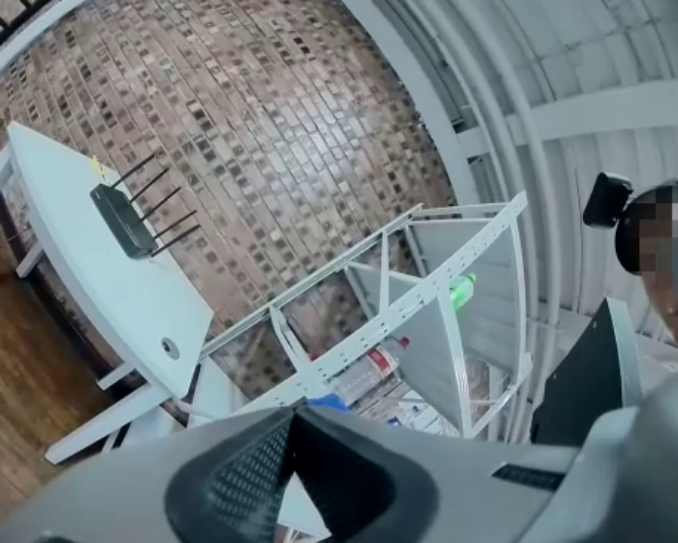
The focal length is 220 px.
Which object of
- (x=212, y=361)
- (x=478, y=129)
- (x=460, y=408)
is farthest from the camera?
(x=478, y=129)

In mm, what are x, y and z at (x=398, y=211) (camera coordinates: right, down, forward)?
(357, -358, 1338)

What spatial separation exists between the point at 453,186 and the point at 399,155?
493 mm

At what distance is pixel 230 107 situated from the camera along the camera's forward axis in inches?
34.67

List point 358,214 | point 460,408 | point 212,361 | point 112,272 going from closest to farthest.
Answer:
point 112,272 → point 460,408 → point 212,361 → point 358,214

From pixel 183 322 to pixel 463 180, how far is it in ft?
6.273

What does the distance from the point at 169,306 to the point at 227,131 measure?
84.8 centimetres

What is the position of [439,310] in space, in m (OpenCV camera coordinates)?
(0.292, 0.108, 0.630)

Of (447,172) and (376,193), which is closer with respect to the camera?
(376,193)

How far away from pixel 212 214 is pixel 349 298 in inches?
33.18

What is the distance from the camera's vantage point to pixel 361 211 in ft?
4.047

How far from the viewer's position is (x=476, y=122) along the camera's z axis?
165.9cm

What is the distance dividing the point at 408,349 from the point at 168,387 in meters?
1.031

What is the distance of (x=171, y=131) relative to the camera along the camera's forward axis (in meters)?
0.777

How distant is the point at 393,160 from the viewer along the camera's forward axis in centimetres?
128.8

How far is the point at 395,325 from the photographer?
561 millimetres

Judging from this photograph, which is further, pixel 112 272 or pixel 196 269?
pixel 196 269

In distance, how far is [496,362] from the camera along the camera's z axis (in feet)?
3.991

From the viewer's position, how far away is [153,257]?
0.654 m

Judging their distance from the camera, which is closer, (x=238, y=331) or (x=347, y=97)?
(x=238, y=331)

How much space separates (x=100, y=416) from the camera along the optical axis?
0.322m

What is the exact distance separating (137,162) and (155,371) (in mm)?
971

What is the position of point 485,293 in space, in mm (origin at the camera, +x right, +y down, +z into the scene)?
(743, 95, 1066)
